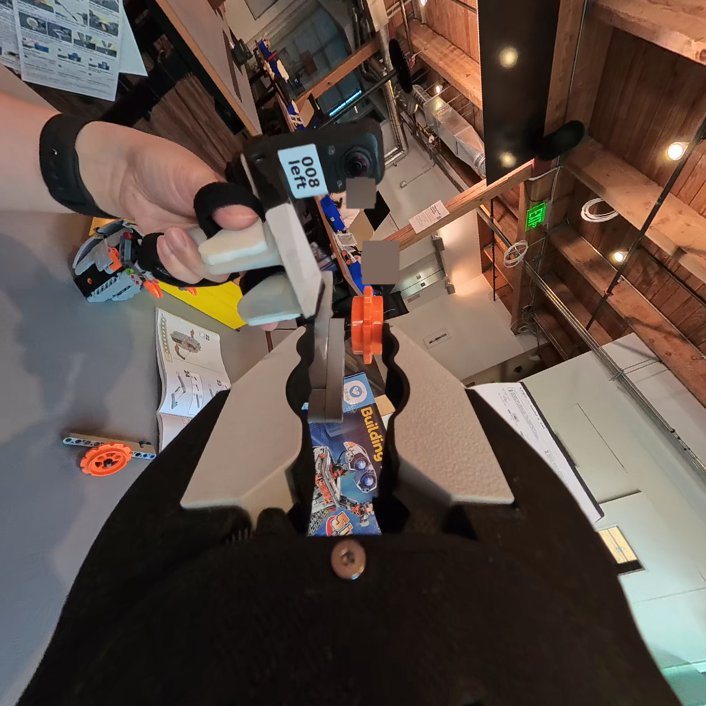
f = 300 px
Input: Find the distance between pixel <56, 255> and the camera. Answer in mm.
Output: Roughly 368 millimetres.
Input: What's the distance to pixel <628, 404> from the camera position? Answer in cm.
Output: Roughly 369.6 centimetres.
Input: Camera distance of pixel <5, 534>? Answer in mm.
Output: Roughly 232 millimetres.
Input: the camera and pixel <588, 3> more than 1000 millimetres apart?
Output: Yes.
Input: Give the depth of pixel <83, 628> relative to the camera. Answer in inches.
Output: Roughly 1.8 inches.
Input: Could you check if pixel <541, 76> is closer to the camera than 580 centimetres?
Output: Yes.
